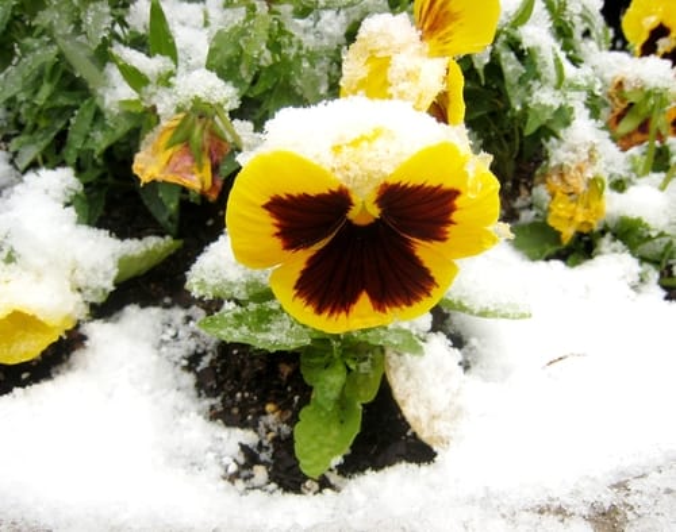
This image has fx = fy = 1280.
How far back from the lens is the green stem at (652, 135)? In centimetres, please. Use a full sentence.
The green stem at (652, 135) lies at roughly 38.2 cm from the camera.

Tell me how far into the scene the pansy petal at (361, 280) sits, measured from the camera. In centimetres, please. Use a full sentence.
The estimated depth of the pansy petal at (361, 280) from the camera is 28.2 cm.

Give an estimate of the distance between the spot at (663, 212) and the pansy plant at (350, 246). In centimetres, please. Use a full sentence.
The vector from the spot at (663, 212) to the pansy plant at (350, 246) has a length of 14.5 cm.

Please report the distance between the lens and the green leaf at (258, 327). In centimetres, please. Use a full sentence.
The estimated depth of the green leaf at (258, 327) from the camera is 31.4 cm.

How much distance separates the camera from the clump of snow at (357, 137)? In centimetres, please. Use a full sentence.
The clump of snow at (357, 137) is at a depth of 26.4 cm.

